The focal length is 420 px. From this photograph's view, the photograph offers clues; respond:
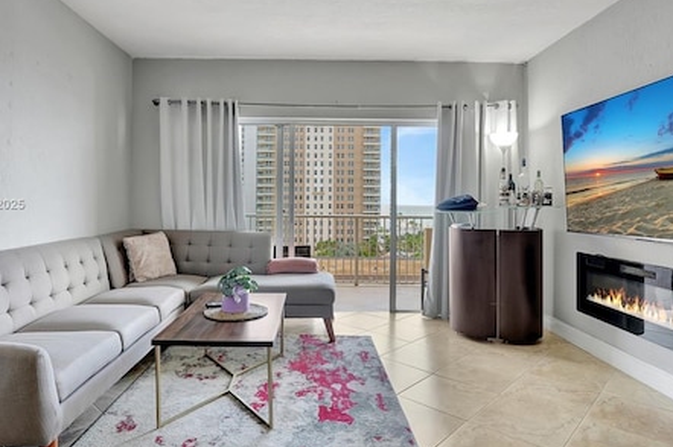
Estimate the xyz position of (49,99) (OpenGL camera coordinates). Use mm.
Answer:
(-2040, 884, -2830)

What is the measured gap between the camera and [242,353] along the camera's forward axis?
128 inches

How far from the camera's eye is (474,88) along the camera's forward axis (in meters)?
4.33

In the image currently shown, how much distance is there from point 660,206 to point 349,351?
224cm

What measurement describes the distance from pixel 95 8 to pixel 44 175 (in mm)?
1321

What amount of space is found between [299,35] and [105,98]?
5.95 ft

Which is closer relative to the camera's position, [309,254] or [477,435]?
[477,435]

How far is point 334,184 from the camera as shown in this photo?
16.8ft

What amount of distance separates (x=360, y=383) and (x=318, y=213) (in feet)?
9.73

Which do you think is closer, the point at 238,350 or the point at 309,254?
the point at 238,350

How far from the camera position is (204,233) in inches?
157

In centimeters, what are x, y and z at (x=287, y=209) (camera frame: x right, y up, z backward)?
(-54, 16, -440)

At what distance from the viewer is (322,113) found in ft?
13.9

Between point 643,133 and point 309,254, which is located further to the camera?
point 309,254

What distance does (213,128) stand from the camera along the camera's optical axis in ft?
13.5

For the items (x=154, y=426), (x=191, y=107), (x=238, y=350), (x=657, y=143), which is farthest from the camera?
(x=191, y=107)

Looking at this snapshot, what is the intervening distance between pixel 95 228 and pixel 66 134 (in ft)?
2.76

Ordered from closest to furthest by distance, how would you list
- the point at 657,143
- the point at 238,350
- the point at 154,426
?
1. the point at 154,426
2. the point at 657,143
3. the point at 238,350

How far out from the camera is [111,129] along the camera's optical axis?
3727 millimetres

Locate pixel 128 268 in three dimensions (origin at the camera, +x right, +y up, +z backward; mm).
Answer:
(-1792, -377, -3525)

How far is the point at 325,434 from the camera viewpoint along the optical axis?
210cm

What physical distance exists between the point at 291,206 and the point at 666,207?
3.03 meters

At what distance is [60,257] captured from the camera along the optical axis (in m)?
2.69
